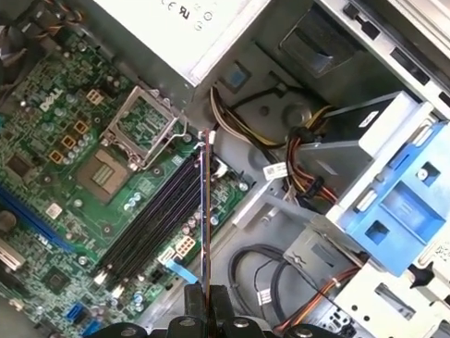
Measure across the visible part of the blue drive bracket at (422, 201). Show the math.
True size: about 4.4 cm
Edge pixels: (385, 169), (445, 222)
Size in pixels = sqrt((445 - 385)^2 + (222 - 169)^2) = 80 px
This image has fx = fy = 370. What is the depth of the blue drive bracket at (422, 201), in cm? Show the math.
Depth = focal length * true size / size in pixels = 370 * 4.4 / 80 = 20.4 cm
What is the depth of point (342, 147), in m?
0.23
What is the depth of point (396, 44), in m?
0.20
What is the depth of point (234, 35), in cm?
20.7
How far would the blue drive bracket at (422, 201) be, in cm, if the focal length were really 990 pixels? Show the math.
Depth = focal length * true size / size in pixels = 990 * 4.4 / 80 = 54.5 cm
